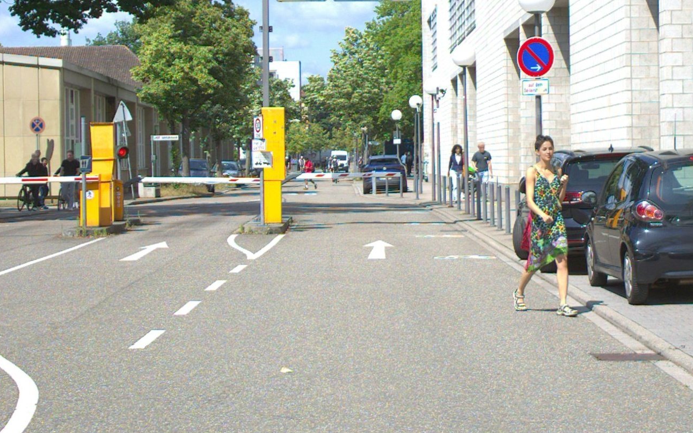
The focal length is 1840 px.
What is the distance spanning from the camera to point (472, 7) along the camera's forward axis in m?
77.2

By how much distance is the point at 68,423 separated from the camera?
10.3m

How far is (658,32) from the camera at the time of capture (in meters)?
30.5

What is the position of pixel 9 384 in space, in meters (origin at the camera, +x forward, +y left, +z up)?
(12.03, 2.20, -1.09)

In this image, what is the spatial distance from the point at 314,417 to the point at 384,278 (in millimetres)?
11448

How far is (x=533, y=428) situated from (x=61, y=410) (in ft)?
9.11

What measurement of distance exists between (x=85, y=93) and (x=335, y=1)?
34092 millimetres

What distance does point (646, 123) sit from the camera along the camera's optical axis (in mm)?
30531

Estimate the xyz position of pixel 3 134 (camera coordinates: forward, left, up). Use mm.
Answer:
(64169, 12016, 2860)

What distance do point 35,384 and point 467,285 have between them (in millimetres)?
9571

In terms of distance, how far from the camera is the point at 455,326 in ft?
53.4

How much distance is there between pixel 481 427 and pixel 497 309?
25.2 ft

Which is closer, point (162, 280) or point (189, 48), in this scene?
point (162, 280)

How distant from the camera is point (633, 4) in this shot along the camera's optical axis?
103ft

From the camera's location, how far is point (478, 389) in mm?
11945

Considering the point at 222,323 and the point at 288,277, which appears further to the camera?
the point at 288,277

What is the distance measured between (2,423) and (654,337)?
6.39 m

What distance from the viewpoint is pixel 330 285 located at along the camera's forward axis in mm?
20968

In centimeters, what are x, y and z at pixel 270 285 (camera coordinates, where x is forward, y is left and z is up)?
(2092, 86, -78)

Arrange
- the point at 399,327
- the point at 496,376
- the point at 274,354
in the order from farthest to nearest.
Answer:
the point at 399,327, the point at 274,354, the point at 496,376

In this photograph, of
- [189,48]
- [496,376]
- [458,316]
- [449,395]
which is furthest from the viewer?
[189,48]

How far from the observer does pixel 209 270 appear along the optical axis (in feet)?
78.4
